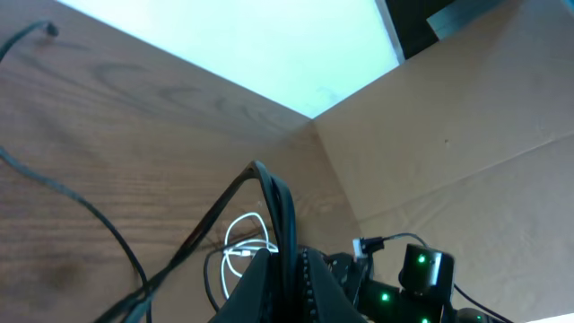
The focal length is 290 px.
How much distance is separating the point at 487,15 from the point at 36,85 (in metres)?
1.050

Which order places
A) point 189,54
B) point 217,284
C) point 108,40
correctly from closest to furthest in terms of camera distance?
1. point 217,284
2. point 108,40
3. point 189,54

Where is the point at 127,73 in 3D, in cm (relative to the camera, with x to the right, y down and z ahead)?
(-23.8, -13.1, 42.6)

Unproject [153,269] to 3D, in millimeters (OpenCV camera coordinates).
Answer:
(-152, 121, 325)

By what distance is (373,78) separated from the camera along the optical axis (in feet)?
3.216

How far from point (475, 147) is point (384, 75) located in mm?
359

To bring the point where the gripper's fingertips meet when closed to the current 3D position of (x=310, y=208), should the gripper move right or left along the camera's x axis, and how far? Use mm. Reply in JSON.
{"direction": "right", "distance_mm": 56}

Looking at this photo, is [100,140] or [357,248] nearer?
[100,140]

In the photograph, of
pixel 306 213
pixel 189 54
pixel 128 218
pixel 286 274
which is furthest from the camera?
pixel 306 213

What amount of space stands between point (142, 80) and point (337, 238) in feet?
1.987

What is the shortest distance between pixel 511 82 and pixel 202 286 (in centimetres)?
93.0

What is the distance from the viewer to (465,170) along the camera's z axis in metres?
0.853

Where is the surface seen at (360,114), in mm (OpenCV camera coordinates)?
(249, -165, 1010)

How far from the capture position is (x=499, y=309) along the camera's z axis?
80.5 cm

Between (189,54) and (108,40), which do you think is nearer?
(108,40)

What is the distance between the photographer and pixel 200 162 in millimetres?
471

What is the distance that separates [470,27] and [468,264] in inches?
27.45

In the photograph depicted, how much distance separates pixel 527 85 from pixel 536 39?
0.412 ft

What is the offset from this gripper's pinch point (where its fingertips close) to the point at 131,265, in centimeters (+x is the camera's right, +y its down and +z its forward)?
(-16.6, 7.6, 21.1)

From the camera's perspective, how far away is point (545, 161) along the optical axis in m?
0.764

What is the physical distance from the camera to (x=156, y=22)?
470 mm

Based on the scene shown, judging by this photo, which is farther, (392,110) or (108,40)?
(392,110)

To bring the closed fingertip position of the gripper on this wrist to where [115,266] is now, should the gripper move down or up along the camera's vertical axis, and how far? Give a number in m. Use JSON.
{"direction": "down", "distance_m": 0.073}

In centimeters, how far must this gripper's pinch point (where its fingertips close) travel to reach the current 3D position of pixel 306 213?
62.1

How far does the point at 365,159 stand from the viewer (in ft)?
3.274

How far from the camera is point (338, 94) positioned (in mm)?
995

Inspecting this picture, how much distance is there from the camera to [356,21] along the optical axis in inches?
26.31
